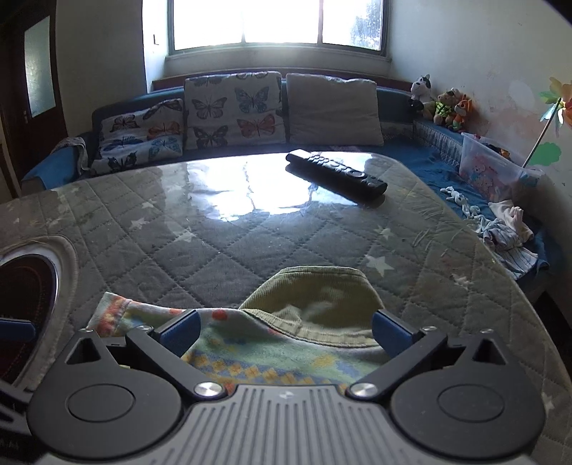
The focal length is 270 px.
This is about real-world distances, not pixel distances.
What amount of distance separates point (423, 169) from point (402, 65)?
1.414 metres

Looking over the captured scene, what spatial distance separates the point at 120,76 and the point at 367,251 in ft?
6.655

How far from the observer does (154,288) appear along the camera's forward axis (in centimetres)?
20.7

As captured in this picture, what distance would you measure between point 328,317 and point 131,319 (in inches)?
5.32

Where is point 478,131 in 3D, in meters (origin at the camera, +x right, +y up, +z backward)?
(1.186, 0.720, -1.203)

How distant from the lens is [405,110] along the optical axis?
1.557 metres

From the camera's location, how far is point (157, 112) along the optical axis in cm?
135.4

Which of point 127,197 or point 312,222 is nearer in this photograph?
point 312,222

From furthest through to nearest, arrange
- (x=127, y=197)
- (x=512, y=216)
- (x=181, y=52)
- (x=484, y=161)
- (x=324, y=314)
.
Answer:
(x=181, y=52) > (x=484, y=161) > (x=512, y=216) > (x=127, y=197) > (x=324, y=314)

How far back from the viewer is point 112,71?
1.258 m

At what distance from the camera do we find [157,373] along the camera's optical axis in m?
0.065

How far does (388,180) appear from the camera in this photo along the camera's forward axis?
37.6 centimetres

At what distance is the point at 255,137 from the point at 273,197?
1.287 m

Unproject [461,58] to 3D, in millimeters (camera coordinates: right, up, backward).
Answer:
(1162, 1259, -1121)

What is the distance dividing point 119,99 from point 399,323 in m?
2.100

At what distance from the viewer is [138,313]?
0.160 meters

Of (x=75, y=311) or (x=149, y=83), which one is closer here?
(x=75, y=311)

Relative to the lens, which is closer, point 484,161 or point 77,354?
point 77,354

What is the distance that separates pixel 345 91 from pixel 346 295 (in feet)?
5.325

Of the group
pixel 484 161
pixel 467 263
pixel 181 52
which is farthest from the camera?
pixel 181 52

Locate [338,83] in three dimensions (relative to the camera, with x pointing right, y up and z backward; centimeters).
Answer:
(32.2, 102.0, -139.3)

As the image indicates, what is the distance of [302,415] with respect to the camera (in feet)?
0.156

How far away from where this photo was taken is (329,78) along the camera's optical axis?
4.562 feet
